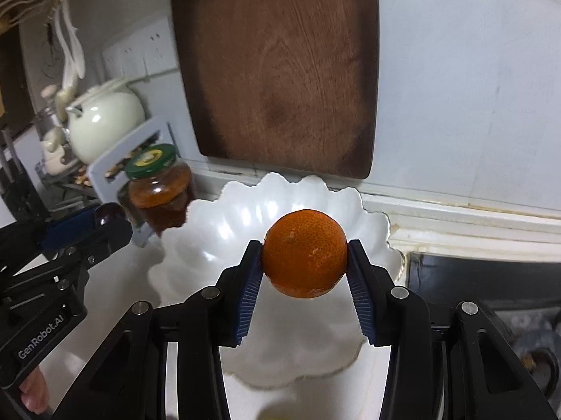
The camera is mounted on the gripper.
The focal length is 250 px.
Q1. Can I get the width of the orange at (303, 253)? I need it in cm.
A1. Approx. 4.0 cm.

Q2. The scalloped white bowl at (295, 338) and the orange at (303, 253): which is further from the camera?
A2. The scalloped white bowl.

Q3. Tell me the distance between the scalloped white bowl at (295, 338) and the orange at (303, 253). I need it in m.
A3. Approx. 0.183 m.

